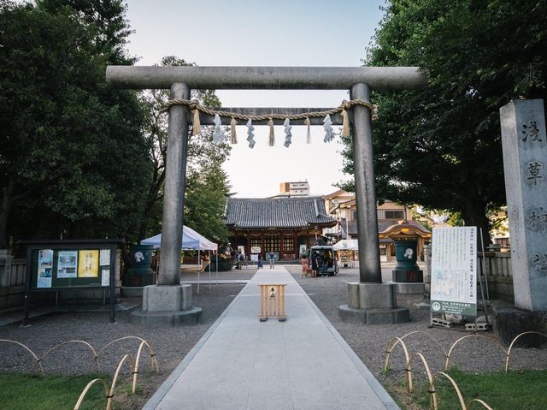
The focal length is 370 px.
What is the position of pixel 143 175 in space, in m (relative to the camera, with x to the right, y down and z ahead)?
(-4.66, -1.04, 13.09)

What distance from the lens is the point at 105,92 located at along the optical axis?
11.8 m

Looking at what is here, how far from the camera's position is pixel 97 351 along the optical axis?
6324 millimetres

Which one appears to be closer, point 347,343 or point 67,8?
point 347,343

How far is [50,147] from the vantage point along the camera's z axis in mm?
9461

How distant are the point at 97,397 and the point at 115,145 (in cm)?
861

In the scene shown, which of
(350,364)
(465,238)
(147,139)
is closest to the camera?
(350,364)

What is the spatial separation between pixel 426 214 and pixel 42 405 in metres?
39.7

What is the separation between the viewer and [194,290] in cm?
1675

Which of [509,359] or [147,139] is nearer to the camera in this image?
[509,359]

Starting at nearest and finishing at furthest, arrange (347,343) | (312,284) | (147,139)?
(347,343), (147,139), (312,284)

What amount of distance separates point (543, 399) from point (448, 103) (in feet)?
24.1

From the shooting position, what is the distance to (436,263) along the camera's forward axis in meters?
8.08

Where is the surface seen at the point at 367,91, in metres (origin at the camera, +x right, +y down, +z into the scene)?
(2.36, -2.86, 9.22)

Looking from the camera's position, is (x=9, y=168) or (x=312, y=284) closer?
(x=9, y=168)

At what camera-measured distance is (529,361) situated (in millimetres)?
5371

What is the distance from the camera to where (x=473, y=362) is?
543cm

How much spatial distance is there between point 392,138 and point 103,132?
31.5 ft

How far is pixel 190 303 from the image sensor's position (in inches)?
345

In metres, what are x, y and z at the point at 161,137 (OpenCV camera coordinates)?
(-4.98, -3.01, 16.33)

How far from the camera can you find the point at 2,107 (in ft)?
29.4

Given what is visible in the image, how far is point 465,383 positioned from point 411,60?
9.59 meters

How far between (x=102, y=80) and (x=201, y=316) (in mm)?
8147
